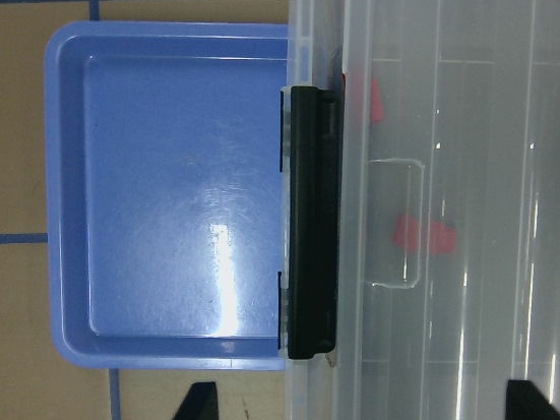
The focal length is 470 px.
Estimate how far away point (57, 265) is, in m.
0.456
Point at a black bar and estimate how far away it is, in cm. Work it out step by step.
Position in the image: (310, 220)
Edges: (312, 357), (315, 88)
Apparent size = sqrt((315 - 312)^2 + (357 - 88)^2) = 269 px
Real size: about 17.8 cm
Distance from the camera = focal length * real size / apparent size = 470 * 17.8 / 269 = 31.1 cm
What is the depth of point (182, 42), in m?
0.453
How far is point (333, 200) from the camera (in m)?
0.318
